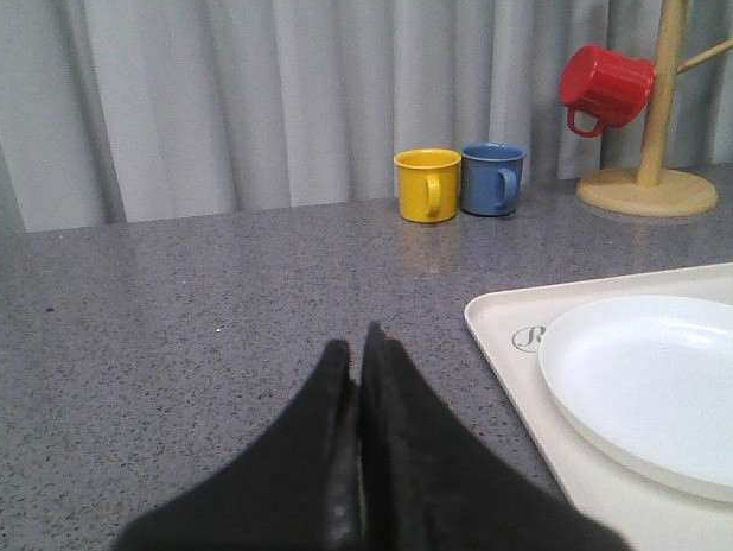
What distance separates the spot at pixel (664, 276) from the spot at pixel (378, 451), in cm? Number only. 47.7
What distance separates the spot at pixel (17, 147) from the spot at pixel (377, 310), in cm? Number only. 46.3
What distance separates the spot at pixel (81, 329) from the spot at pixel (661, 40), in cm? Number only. 63.8
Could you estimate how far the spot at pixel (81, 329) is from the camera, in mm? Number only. 486
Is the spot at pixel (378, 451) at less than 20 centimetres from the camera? Yes
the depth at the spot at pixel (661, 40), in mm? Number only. 616
